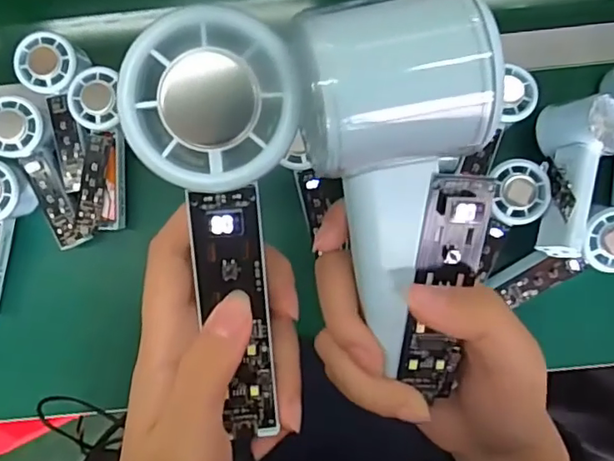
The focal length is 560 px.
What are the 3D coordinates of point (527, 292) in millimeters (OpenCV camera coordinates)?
(202, 55, 527)

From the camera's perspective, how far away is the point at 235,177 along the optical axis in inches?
7.21

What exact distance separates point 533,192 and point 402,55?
0.373 meters

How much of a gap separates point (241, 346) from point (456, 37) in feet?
0.405

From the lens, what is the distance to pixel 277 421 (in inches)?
8.59

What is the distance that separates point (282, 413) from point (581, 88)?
503mm

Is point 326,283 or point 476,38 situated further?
point 326,283

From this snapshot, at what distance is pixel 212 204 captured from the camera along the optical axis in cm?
19.7

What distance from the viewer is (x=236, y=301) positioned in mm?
198

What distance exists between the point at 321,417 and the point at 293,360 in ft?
0.281

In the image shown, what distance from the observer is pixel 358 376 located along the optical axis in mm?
224

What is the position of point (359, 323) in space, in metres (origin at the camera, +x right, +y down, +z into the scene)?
(0.020, 0.036, 0.222)

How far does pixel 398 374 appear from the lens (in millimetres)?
224

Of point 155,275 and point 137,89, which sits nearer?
point 137,89

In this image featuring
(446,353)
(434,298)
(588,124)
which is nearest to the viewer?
(434,298)

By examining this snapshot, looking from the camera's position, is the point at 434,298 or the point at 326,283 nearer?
the point at 434,298

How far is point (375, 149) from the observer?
188mm

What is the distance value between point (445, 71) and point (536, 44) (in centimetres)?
44.3

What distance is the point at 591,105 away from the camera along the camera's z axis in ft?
1.644

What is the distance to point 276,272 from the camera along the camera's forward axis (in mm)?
228

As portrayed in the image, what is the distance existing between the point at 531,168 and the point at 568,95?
4.81 inches

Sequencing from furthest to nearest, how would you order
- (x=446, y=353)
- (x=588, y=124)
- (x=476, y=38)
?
(x=588, y=124) → (x=446, y=353) → (x=476, y=38)

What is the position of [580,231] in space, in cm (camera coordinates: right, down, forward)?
(23.6, 0.0, 49.7)
